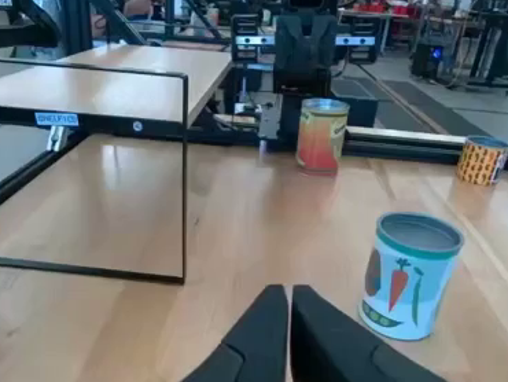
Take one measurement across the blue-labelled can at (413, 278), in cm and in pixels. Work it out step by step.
Physical size ≈ 5.8 cm
Edges: (368, 263), (443, 288)
Size in pixels = √((443 - 368)² + (288 - 263)²) = 79 px
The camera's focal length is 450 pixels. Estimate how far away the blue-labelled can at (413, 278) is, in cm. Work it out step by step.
Distance = focal length · physical size / size in pixels = 450 · 5.8 / 79 = 33.0 cm
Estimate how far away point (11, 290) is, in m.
0.381
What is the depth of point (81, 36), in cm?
72.2
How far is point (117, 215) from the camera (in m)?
0.515
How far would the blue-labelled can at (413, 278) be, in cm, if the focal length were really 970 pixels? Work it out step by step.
Distance = focal length · physical size / size in pixels = 970 · 5.8 / 79 = 71.2 cm
